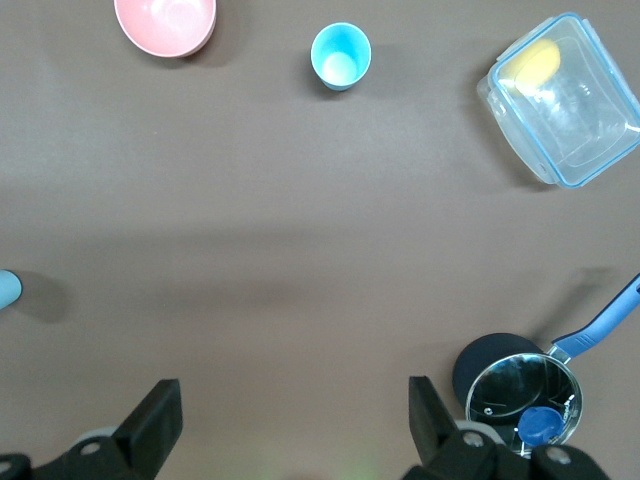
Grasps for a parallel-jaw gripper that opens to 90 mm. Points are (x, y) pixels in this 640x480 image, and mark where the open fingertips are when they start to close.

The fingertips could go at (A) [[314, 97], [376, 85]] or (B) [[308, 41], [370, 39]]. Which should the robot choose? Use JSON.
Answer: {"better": "B", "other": "slips"}

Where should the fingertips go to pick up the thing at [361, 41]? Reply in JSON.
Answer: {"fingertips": [[309, 62], [370, 67]]}

